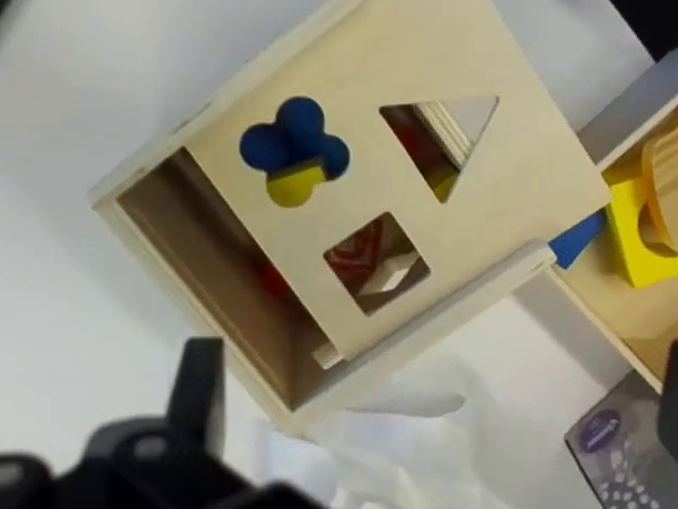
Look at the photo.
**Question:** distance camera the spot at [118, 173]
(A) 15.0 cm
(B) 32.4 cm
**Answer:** B

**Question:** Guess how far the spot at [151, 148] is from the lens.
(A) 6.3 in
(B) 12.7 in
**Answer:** B

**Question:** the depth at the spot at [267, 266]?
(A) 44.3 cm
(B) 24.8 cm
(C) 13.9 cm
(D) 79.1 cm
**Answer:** A

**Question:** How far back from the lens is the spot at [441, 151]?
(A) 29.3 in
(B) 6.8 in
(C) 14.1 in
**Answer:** C

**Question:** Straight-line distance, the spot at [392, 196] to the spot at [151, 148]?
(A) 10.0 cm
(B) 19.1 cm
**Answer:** A

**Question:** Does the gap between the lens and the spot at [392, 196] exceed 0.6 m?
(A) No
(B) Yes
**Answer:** A

